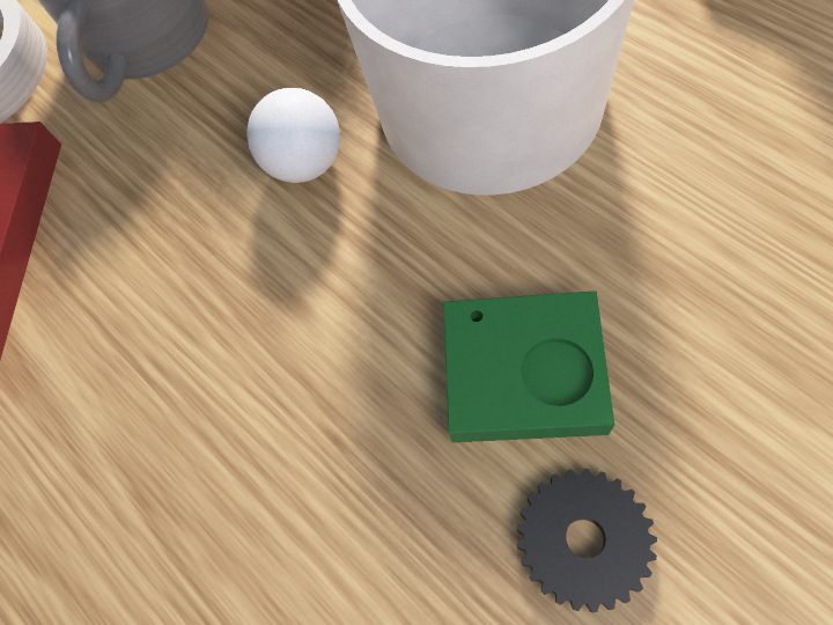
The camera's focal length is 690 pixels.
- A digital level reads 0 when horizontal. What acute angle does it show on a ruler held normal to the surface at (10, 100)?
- 0 deg
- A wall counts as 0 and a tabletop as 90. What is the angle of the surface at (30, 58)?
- 0 deg
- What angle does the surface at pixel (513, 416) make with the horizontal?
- 0 deg
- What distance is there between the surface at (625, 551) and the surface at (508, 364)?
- 3in
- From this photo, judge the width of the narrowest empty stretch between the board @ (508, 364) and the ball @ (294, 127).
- 3in
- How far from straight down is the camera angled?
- 24 deg
